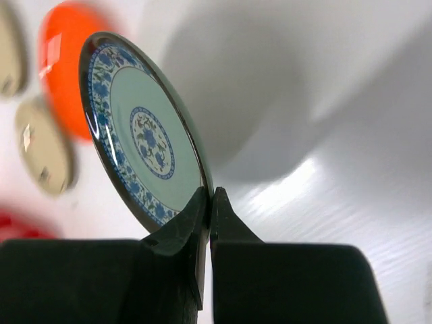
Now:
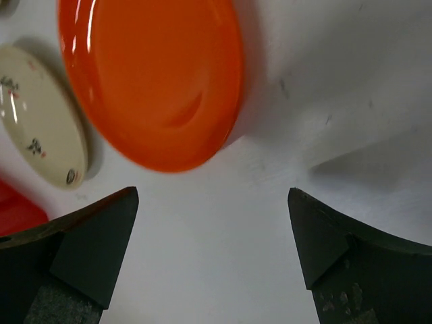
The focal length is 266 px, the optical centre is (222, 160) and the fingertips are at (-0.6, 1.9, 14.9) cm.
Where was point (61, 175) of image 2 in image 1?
[57, 188]
